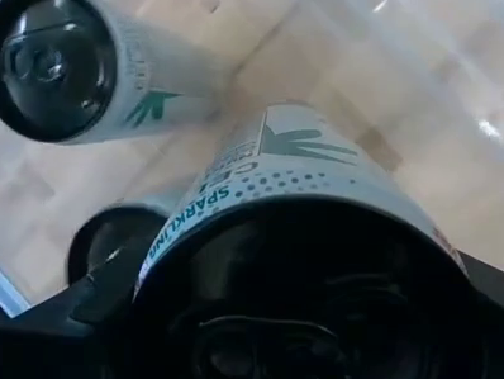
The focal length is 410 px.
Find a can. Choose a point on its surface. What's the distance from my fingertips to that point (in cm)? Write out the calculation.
Where the fingertips would meet: at (287, 243), depth ≈ 11.0 cm
Can: at (95, 77), depth ≈ 13.7 cm
Ahead = object depth − fingertip depth = 13.7 − 11.0 = 2.7 cm
Right of the fingertips ≈ -6.2 cm
Down from the fingertips ≈ -5.0 cm
Distance = √(ahead² + right² + down²) = √(2.7² + (-6.2)² + (-5.0)²) = 8.4 cm
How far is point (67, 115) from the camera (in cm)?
14.0
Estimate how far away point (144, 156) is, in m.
0.309
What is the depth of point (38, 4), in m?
0.138
